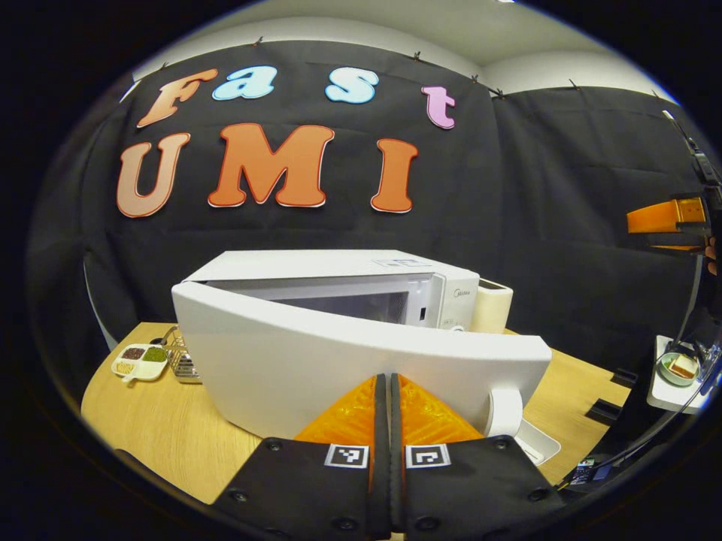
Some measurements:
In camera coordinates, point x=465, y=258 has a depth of 95.8cm.
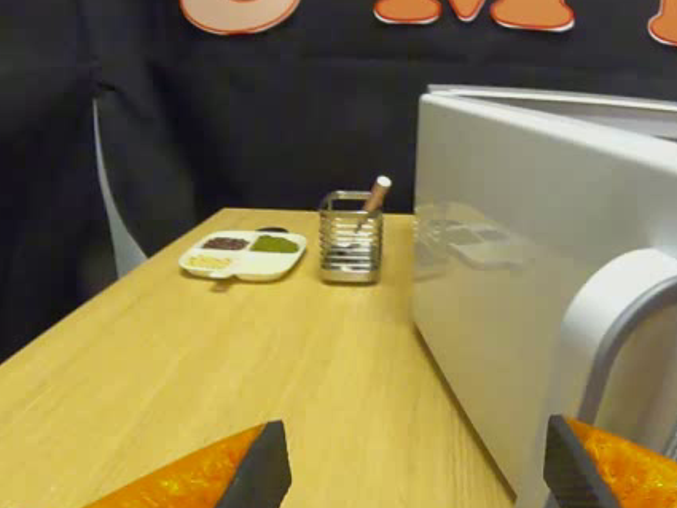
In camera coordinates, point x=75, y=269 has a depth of 99.1cm.
